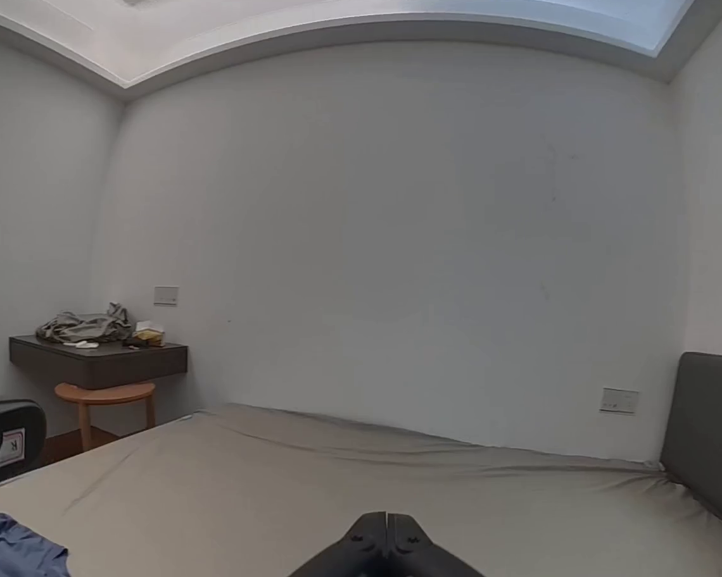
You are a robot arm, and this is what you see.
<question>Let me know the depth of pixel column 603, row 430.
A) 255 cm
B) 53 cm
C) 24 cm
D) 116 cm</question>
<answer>D)</answer>
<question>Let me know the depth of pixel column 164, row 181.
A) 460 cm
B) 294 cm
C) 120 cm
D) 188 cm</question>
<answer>D)</answer>
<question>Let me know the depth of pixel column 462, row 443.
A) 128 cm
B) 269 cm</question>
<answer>A)</answer>
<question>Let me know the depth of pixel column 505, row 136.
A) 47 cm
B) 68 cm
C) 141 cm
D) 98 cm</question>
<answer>C)</answer>
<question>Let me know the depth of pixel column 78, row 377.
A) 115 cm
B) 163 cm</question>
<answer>A)</answer>
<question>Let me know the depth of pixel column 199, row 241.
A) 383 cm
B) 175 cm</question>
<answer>B)</answer>
